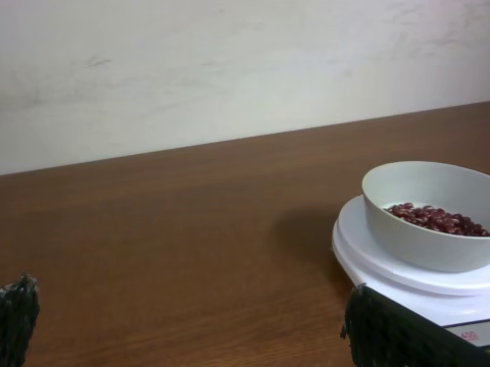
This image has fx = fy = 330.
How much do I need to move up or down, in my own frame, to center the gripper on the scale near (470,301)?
down by 12.1 cm

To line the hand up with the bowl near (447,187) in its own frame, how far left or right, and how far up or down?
right by 24.1 cm / down by 7.0 cm

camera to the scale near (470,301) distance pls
25.4 cm

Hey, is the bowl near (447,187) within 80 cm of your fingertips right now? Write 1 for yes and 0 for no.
1

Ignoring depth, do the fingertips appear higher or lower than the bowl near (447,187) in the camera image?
lower

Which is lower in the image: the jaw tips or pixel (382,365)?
pixel (382,365)

